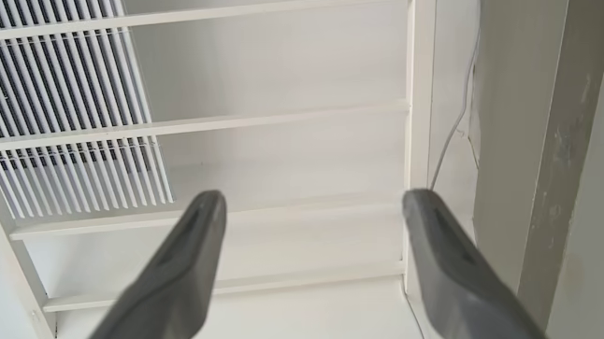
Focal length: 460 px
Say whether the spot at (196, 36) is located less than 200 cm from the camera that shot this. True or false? true
